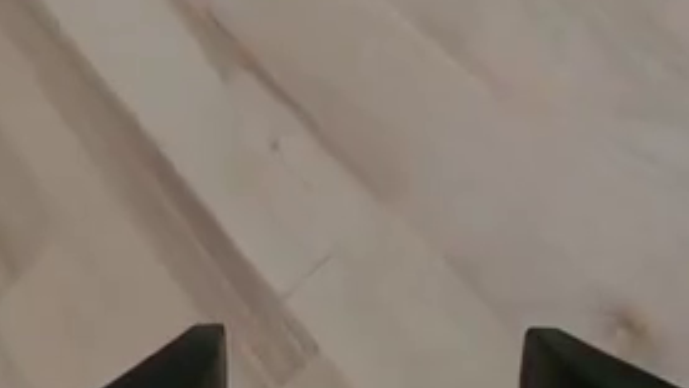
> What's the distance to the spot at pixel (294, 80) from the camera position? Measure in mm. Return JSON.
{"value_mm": 280}
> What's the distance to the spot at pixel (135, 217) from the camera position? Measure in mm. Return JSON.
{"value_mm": 287}
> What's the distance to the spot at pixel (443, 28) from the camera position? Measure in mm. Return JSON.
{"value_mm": 267}
